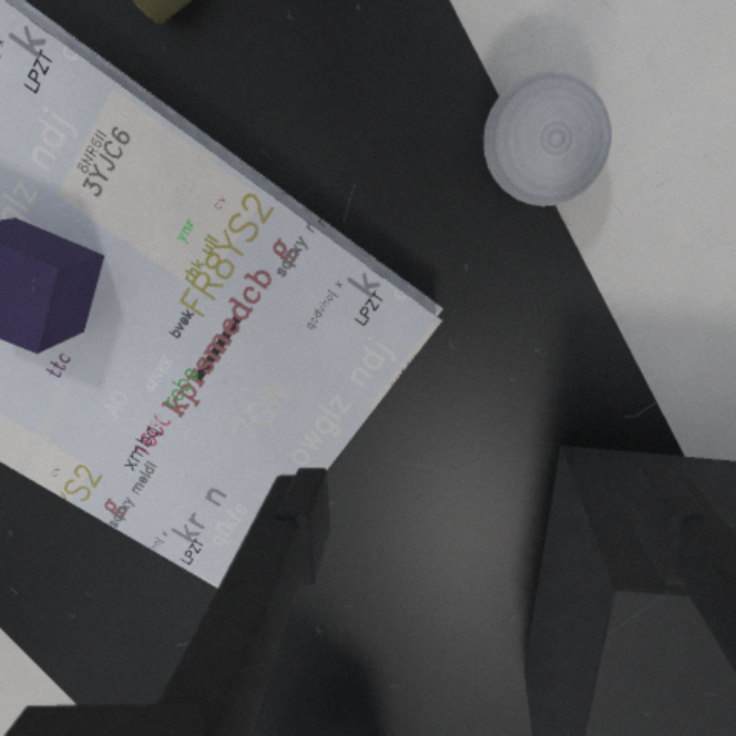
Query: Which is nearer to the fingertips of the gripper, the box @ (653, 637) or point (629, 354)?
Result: the box @ (653, 637)
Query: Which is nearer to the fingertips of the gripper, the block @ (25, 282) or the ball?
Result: the ball
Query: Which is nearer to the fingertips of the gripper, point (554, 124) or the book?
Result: point (554, 124)
